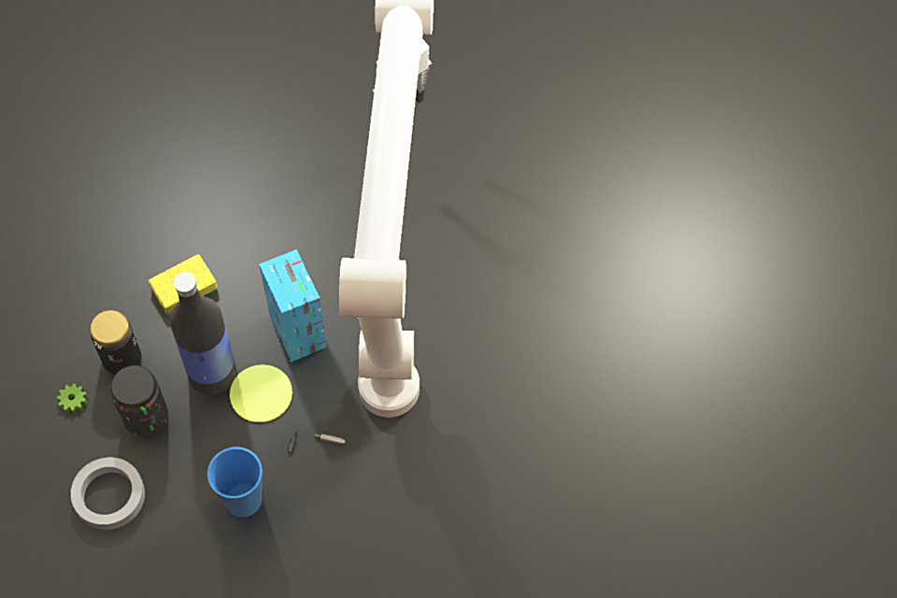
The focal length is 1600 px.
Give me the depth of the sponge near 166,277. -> Looks like 2.53 meters.
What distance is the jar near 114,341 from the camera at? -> Looks like 2.39 meters.
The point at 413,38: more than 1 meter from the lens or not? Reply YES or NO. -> YES
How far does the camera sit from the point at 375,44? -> About 2.78 meters.
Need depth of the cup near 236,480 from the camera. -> 2.39 meters from the camera.
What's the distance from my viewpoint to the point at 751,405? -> 2.47 meters.
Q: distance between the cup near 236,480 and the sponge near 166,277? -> Close to 0.36 meters.
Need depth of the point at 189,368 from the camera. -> Its depth is about 2.41 meters.
